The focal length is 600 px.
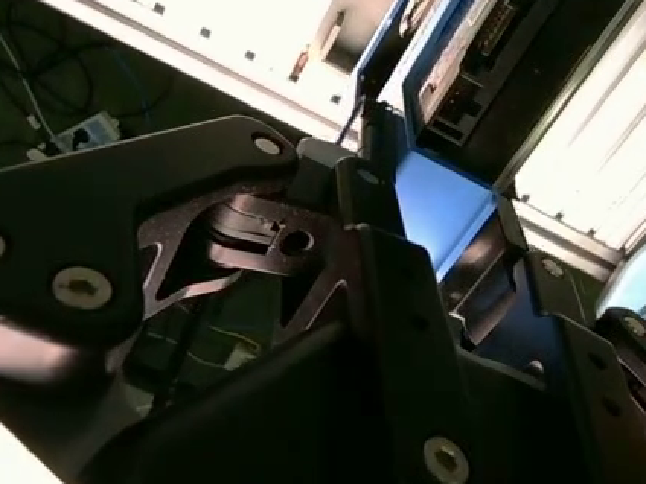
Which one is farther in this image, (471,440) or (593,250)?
(593,250)

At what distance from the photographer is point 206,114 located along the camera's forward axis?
4.619 feet

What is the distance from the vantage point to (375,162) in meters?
0.12

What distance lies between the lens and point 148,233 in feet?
0.29

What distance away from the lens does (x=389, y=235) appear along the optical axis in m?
0.10

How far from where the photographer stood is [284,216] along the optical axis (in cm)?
10.8

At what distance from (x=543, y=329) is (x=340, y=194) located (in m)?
0.04

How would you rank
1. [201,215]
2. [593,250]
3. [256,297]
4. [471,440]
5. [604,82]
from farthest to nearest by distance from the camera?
[256,297]
[593,250]
[604,82]
[201,215]
[471,440]

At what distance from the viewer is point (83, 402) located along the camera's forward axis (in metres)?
0.07

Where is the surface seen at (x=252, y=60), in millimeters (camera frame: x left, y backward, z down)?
(58, -505, -152)

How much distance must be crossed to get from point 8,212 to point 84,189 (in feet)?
0.03

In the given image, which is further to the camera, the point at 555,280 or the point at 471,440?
the point at 555,280

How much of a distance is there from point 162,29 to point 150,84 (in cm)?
93.8

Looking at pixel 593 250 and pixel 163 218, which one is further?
pixel 593 250

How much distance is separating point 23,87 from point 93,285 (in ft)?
5.02

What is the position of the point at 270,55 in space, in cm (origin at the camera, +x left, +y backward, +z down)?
(4.3, -50.1, -15.5)

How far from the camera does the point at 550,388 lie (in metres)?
0.09

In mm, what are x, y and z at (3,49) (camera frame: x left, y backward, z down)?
(698, -1371, -425)

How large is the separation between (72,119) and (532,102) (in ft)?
4.86

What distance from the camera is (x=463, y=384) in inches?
3.04

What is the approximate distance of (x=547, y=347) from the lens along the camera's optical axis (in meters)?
0.10

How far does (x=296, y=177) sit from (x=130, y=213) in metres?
0.04

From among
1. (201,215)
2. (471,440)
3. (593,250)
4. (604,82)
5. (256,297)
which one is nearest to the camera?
(471,440)
